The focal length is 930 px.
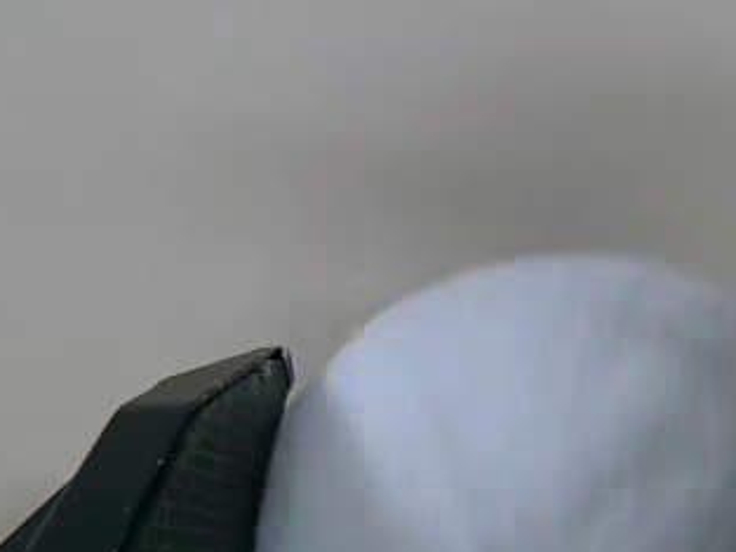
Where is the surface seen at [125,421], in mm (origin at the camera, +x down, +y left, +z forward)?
(12, 19, 78)

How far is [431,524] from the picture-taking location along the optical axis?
3.00 inches

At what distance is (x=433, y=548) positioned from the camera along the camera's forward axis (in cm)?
7.6

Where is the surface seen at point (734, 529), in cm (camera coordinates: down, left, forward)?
(2.2, -3.2, 7.7)

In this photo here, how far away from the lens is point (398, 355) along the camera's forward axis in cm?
8.7

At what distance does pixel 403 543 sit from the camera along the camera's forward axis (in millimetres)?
77

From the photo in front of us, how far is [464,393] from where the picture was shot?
8.1 centimetres

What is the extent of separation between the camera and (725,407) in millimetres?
80

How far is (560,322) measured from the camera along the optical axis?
0.272 feet

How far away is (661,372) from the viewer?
0.260ft

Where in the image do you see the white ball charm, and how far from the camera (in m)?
(563, 487), 0.074 m
